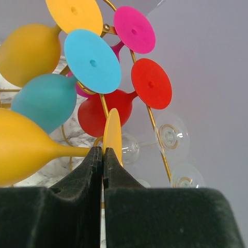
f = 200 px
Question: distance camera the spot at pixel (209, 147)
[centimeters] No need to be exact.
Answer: 41 cm

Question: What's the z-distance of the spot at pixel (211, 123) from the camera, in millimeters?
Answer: 410 mm

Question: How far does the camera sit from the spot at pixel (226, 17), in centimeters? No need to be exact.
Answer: 38 cm

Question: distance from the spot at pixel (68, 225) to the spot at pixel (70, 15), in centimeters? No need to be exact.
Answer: 22 cm

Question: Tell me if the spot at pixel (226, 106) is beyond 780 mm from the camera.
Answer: no

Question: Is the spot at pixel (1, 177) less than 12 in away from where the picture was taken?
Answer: yes

